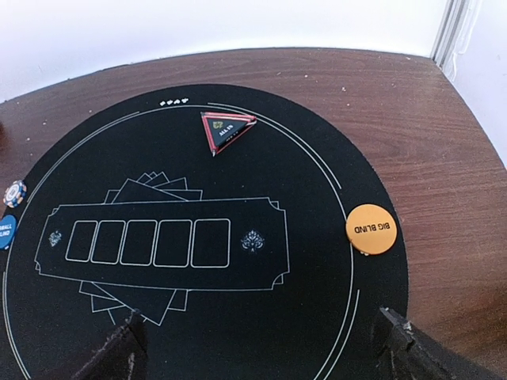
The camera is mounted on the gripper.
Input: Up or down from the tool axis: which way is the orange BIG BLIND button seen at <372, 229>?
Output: Down
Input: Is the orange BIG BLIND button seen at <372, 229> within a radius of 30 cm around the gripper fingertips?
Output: Yes
